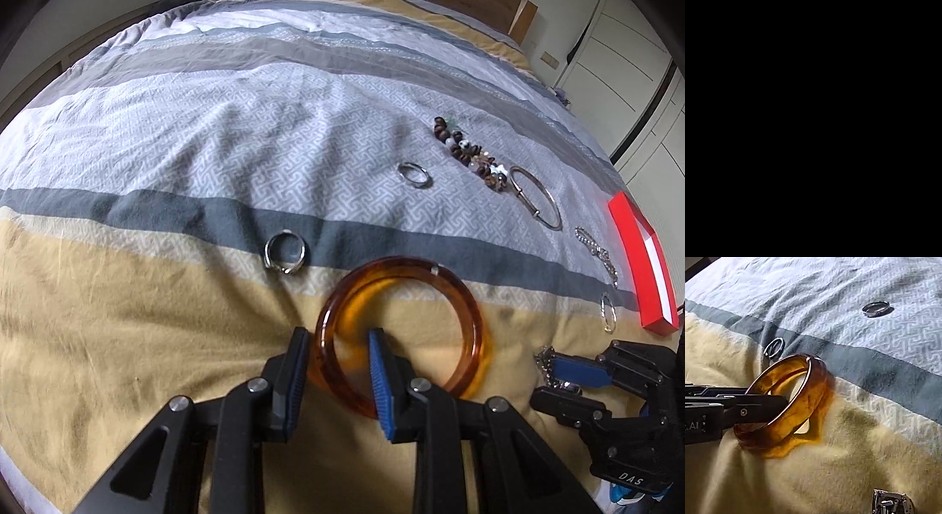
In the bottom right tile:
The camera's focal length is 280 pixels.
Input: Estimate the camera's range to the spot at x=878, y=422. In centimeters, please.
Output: Depth: 12.8 centimeters.
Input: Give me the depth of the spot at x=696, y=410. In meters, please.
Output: Roughly 0.122 meters from the viewpoint.
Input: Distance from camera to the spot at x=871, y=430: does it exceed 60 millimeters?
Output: Yes
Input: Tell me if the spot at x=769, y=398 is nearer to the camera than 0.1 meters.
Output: No
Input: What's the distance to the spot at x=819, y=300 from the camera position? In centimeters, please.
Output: It's about 24.9 centimeters away.
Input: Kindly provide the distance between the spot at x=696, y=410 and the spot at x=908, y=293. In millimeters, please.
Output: Somewhere around 167 millimeters.
